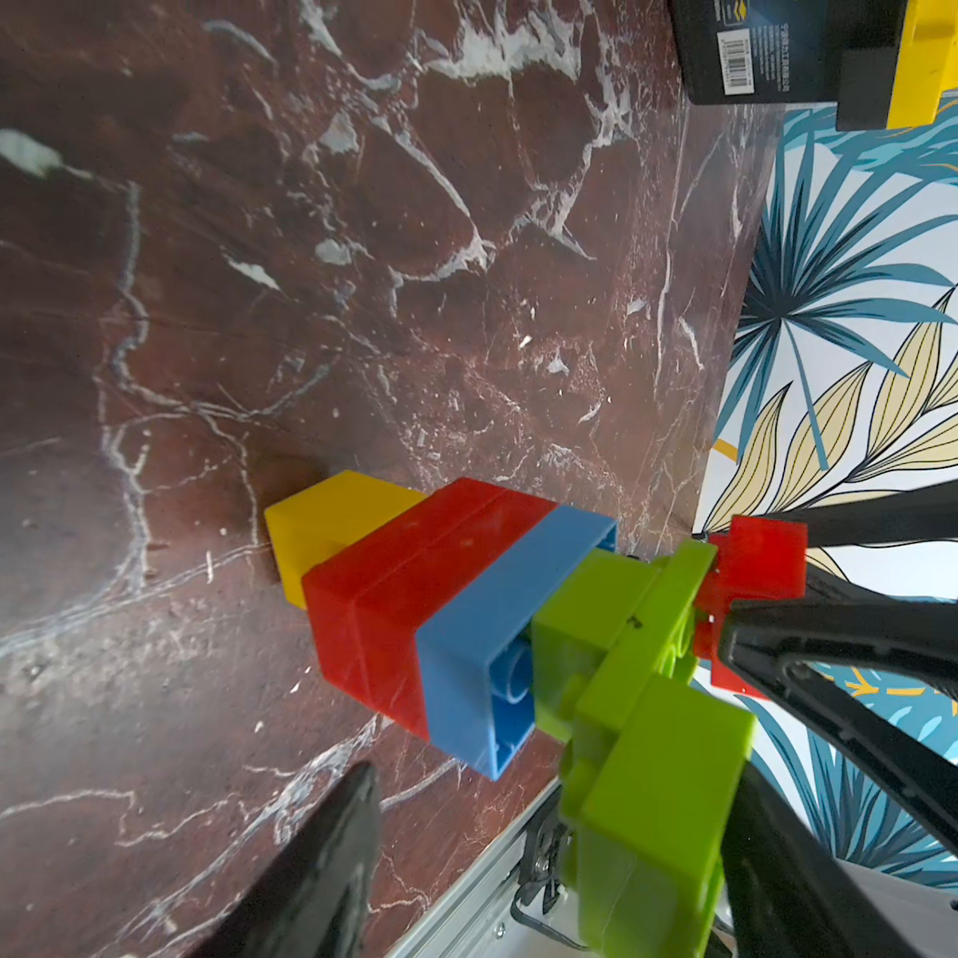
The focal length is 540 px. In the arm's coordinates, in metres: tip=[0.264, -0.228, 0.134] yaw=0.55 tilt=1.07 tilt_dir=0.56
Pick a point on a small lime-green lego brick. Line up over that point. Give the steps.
Small lime-green lego brick: at (647, 823)
Going straight down, the gripper lands at: (549, 782)
Error right in the image ≈ -0.005 m, ignoring height (the point only appears right of the landing spot because of the viewpoint)
Error up in the image ≈ 0.010 m, ignoring height (the point only appears below the landing spot because of the viewpoint)
Image right, in the arm's axes = (cos(yaw), sin(yaw)) = (cos(0.55), sin(0.55)) = (0.853, 0.523)
Image up, in the arm's axes = (-sin(yaw), cos(yaw)) = (-0.523, 0.853)
Move = error right * image right + error up * image up = -0.005 * (0.853, 0.523) + 0.010 * (-0.523, 0.853) = (-0.009, 0.006) m
New position = tip + move = (0.264, -0.228) + (-0.009, 0.006) = (0.255, -0.222) m
Length of the move = sqrt((-0.009)^2 + 0.006^2) = 0.011 m
Lined up before the move (within 0.02 m)? 0.011 < 0.02, so yes
